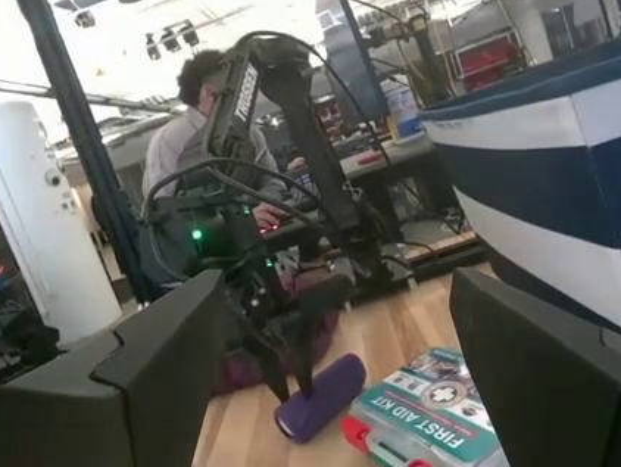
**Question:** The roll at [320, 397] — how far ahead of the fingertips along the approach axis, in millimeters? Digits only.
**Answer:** 281

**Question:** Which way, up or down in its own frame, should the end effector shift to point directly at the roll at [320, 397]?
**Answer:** down

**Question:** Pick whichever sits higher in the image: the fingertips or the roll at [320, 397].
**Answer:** the fingertips

